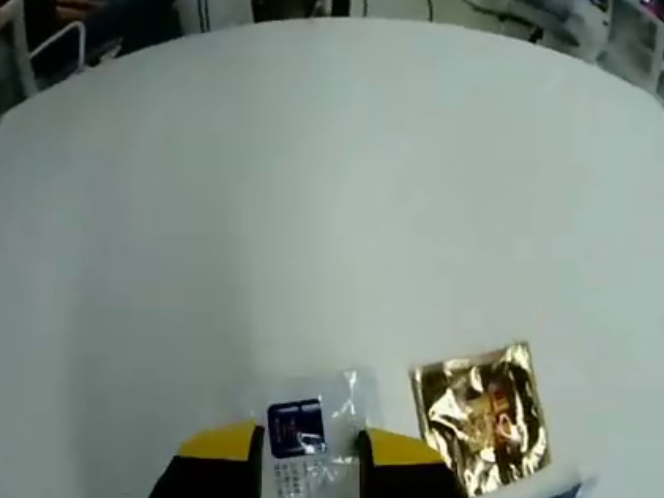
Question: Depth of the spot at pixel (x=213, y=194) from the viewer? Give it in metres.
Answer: roughly 0.169 m

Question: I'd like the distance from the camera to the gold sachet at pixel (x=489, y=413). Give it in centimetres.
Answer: roughly 12.3 cm

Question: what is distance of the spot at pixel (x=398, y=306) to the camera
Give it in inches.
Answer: roughly 5.7 in

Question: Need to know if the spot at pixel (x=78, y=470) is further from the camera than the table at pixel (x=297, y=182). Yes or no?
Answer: no

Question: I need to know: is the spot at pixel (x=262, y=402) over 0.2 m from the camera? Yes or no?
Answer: no

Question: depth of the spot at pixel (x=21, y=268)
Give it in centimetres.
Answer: roughly 13.8 cm

